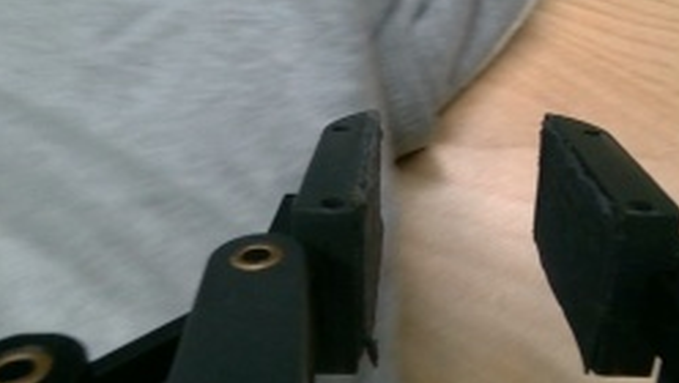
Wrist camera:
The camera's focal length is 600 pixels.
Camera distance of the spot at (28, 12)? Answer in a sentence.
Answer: I'd say 23.2 cm.
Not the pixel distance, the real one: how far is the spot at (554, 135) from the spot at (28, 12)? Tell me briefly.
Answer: About 21.4 cm, straight-line.
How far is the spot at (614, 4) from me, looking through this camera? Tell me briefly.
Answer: Depth: 17.2 cm.
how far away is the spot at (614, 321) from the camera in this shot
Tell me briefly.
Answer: Looks like 7.2 cm.
